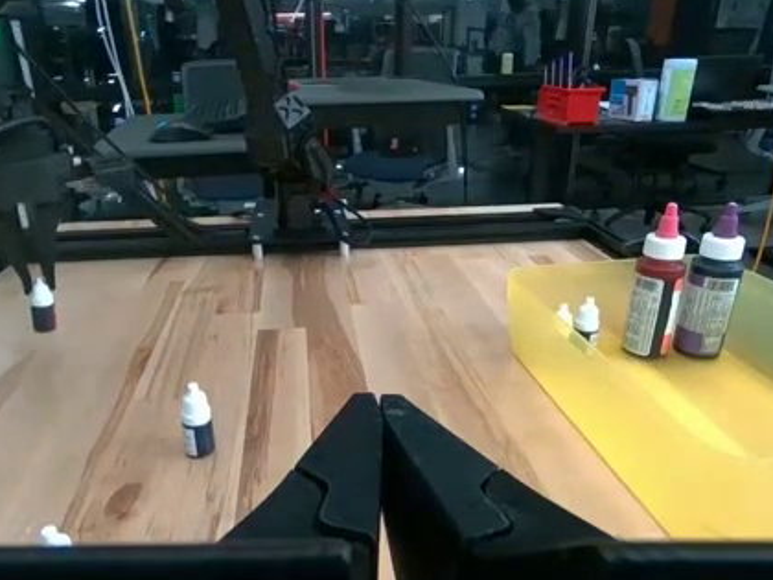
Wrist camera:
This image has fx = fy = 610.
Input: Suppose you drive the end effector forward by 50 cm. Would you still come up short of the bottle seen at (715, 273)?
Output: No
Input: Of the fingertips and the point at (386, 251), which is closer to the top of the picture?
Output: The point at (386, 251)
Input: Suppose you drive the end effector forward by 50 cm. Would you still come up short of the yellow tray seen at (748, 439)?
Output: No
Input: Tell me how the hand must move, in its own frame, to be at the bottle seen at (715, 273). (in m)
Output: right: 0.278 / down: 0.073 / forward: 0.330
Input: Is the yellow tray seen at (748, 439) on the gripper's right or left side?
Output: right
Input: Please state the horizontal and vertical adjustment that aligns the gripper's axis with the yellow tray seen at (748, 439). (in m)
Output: right: 0.253 / down: 0.149
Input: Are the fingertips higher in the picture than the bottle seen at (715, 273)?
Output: No
